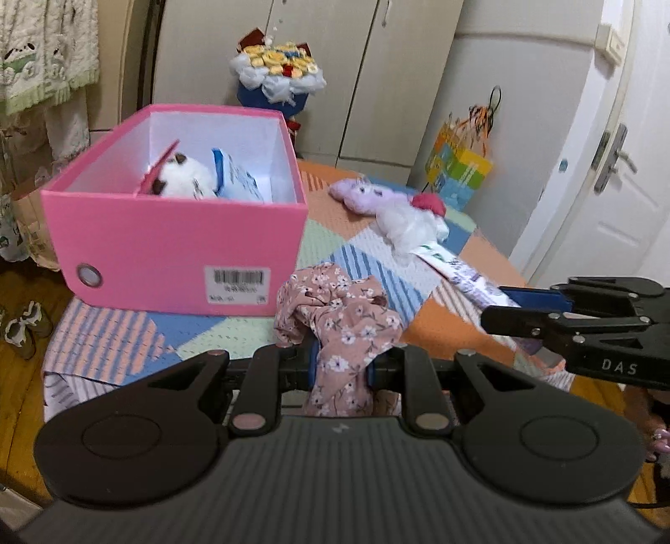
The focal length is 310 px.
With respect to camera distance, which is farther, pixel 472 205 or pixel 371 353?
pixel 472 205

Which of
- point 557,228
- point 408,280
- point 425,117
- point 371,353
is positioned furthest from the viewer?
point 425,117

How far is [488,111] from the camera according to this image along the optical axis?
33.02 inches

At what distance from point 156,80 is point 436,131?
1.06 meters

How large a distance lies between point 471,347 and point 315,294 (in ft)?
0.73

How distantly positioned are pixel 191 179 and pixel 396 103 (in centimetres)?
101.2

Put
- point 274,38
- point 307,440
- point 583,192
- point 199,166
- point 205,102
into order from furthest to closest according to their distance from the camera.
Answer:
point 205,102, point 274,38, point 583,192, point 199,166, point 307,440

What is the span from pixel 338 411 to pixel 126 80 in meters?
1.28

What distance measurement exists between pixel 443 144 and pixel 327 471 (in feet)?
3.46

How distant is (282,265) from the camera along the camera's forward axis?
0.23 m

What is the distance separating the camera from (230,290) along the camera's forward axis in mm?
231

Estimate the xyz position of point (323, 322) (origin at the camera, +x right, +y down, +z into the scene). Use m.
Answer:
(-0.006, 0.026, 0.125)

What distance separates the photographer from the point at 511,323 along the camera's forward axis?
169 millimetres

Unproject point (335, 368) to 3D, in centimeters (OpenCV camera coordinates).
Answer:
(-0.1, 3.7, 10.0)

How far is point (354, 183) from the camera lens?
0.47m

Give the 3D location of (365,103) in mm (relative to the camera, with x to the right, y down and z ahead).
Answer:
(102, -571, 1058)

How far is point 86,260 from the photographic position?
0.18 m

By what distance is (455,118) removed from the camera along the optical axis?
1038 millimetres

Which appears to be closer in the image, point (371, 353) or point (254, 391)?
point (254, 391)

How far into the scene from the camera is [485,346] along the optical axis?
0.981 feet

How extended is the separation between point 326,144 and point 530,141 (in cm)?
71.9

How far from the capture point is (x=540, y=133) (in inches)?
26.27

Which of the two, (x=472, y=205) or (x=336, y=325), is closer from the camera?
(x=336, y=325)
